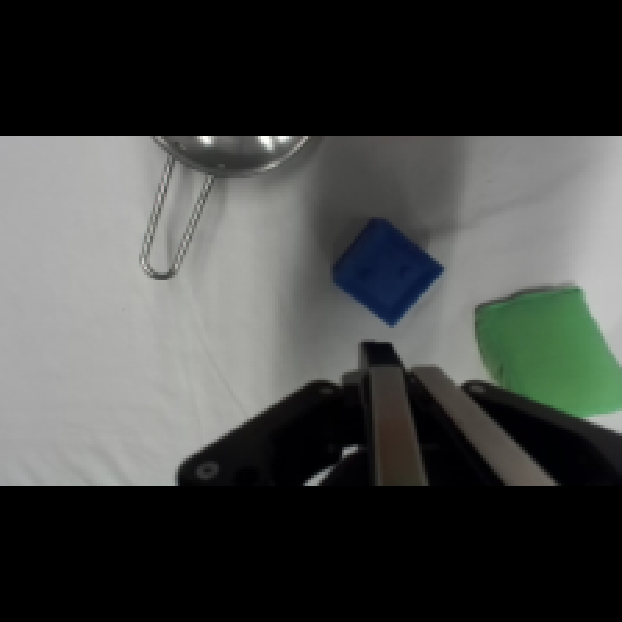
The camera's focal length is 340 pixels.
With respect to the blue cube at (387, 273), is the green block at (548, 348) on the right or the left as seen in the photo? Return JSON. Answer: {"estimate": "right"}
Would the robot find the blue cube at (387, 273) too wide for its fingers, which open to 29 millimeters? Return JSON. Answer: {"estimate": true}
